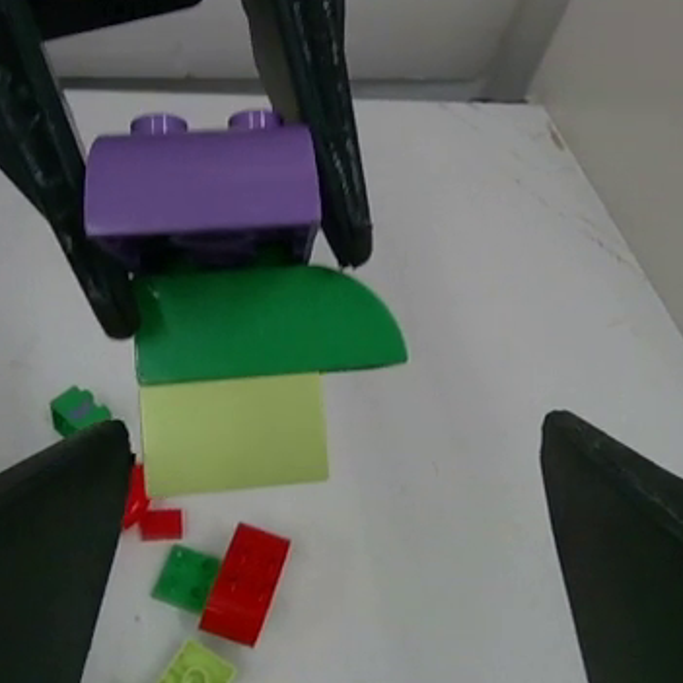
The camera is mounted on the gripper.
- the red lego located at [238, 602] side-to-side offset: 2.3 in to the left
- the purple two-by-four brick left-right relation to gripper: left
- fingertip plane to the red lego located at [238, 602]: 2.7 in
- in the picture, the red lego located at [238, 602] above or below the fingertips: below
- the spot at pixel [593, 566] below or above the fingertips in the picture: below
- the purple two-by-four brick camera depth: 4.2 in
